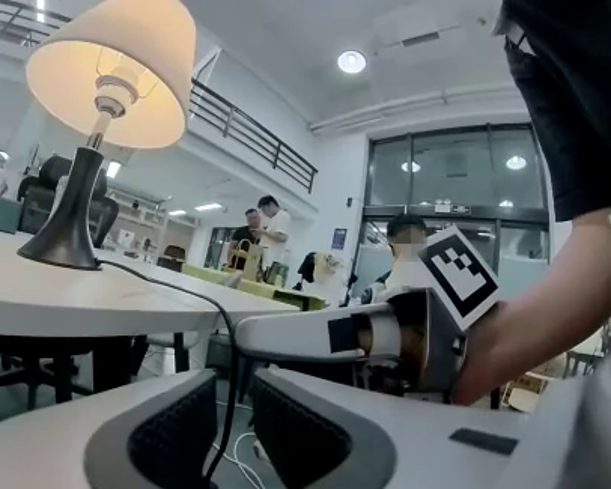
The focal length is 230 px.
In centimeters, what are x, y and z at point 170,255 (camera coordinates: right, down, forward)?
(-192.8, 13.5, 290.4)

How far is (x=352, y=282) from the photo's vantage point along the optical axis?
14.899 ft

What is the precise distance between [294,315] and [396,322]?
68 millimetres

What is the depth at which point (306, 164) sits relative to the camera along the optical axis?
17.701ft

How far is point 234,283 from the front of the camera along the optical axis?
1004 mm

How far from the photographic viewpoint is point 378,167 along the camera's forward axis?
5.14 metres

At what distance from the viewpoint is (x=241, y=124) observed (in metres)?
3.86

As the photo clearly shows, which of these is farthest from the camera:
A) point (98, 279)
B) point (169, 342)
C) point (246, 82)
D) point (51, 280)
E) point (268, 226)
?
point (246, 82)

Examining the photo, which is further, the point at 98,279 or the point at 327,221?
the point at 327,221

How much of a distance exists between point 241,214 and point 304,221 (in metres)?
1.54

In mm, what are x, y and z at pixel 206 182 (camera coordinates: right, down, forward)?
(-1888, -1265, 4156)

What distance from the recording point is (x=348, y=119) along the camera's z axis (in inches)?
198.73

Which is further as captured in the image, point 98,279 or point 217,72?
point 217,72

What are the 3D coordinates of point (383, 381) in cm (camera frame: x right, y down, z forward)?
(5.9, 9.3, 14.8)

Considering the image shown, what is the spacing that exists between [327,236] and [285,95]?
3298mm

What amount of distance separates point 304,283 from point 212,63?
475.9 cm

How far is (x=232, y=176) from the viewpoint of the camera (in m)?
3.73

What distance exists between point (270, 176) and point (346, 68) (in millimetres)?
2536

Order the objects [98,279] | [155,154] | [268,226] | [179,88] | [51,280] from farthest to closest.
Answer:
[155,154]
[268,226]
[179,88]
[98,279]
[51,280]

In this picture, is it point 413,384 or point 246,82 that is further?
point 246,82

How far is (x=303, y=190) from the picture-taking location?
514.4 cm

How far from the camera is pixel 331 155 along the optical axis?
550.9cm

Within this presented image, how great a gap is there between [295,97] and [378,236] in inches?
143.00
